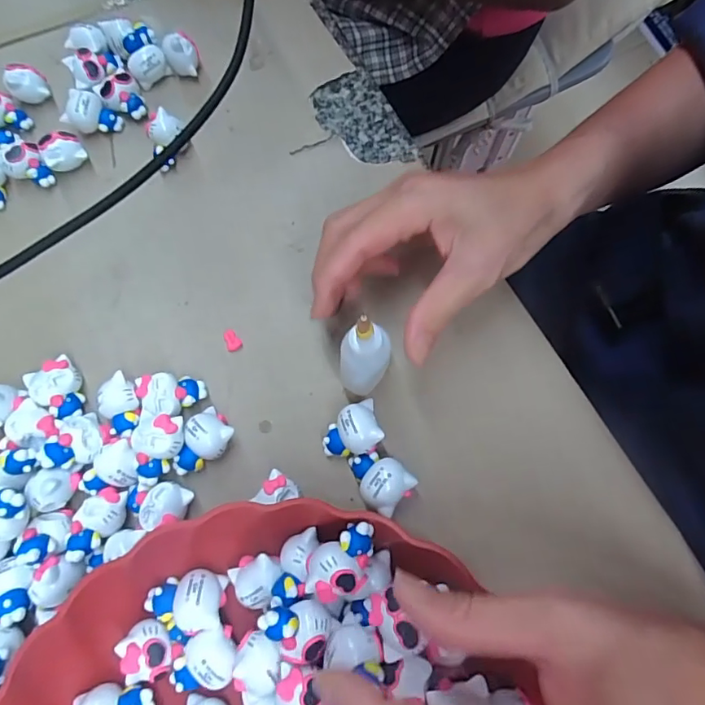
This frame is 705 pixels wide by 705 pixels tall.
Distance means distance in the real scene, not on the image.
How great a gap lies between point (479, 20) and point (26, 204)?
1.330 ft

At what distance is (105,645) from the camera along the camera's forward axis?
23.8 cm

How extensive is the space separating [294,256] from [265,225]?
1.09 inches

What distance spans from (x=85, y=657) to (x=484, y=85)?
0.59 m

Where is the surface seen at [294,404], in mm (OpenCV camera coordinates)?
(-33, 29, 283)

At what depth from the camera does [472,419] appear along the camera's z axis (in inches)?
11.69

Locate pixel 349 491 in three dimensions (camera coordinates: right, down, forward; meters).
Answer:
(-0.002, 0.074, 0.272)

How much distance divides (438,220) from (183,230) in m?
0.17

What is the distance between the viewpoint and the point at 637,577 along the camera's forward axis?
0.26 meters

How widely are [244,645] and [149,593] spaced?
0.174 feet

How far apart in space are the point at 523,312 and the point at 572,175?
0.08 m

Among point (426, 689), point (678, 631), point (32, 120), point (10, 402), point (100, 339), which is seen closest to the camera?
point (678, 631)

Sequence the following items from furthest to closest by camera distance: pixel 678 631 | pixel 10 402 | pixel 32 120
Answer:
pixel 32 120
pixel 10 402
pixel 678 631

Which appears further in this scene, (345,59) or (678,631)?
(345,59)

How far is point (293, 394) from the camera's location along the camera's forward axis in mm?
284

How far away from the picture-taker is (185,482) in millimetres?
264

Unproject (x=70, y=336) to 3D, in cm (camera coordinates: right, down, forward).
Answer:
(-16.8, -1.0, 29.1)

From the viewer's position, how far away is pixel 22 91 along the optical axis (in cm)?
31.3

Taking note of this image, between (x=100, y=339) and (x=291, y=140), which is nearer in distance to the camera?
(x=100, y=339)

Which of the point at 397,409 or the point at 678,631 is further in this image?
the point at 397,409

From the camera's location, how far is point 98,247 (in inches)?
11.94

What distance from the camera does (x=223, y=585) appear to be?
0.25 metres

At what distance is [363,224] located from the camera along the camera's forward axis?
231 millimetres
